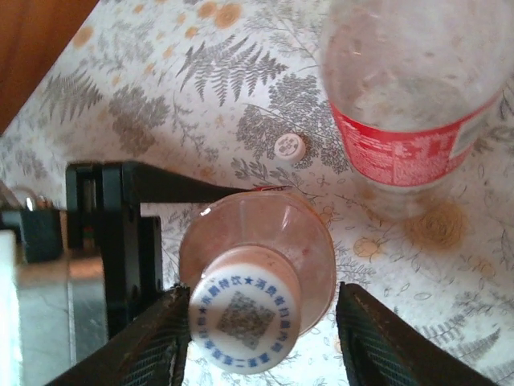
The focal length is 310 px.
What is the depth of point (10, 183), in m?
0.491
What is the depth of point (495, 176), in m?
0.246
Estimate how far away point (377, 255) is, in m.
0.261
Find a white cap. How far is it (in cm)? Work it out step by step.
Pixel: (245, 303)
Edges: (190, 307), (300, 311)
Span in the image = √((300 - 190)² + (311 - 307)²) = 110 px
Physical span ≈ 2.9 cm
Distance = focal length × physical span / span in the image = 310 × 2.9 / 110 = 8.2 cm
